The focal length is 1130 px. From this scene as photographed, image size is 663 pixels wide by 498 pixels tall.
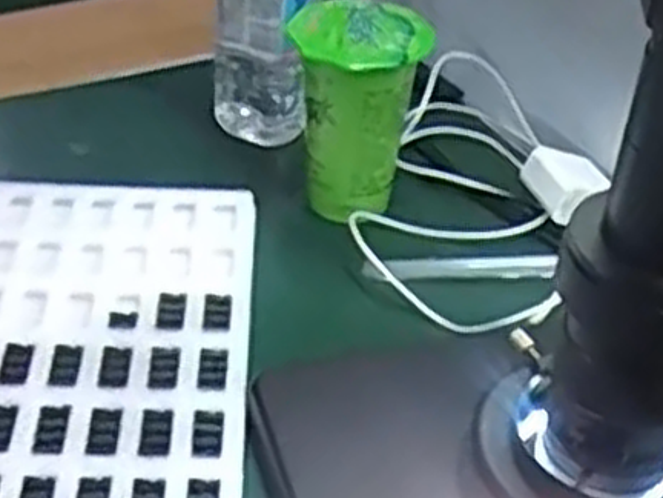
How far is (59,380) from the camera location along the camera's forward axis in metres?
0.590

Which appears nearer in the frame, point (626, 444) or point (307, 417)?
point (626, 444)

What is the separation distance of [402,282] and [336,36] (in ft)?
0.503

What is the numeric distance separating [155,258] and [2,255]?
0.090 m

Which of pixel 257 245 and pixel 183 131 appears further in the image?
pixel 183 131

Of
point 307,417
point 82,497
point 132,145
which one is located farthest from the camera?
point 132,145

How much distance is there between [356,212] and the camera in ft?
2.385

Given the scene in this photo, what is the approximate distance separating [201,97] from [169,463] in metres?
0.370

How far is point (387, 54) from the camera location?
660 mm

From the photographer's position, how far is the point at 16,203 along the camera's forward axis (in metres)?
0.713

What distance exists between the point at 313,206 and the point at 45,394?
0.229 metres

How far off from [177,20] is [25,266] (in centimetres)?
64.9

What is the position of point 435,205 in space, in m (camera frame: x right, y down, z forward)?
(0.070, -0.030, 0.769)

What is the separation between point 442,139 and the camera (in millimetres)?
810

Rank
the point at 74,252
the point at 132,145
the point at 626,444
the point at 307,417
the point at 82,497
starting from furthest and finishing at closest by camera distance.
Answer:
the point at 132,145, the point at 74,252, the point at 307,417, the point at 82,497, the point at 626,444

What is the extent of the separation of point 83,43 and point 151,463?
751mm

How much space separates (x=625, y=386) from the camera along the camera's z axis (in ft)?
1.148

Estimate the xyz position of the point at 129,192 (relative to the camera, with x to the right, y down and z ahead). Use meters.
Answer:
(-0.129, -0.036, 0.722)

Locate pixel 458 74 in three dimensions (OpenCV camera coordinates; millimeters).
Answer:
(96, -132, 853)

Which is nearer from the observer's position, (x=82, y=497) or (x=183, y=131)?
(x=82, y=497)

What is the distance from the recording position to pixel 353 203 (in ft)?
2.373

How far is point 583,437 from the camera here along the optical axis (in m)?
0.369

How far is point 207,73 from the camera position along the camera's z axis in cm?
85.7
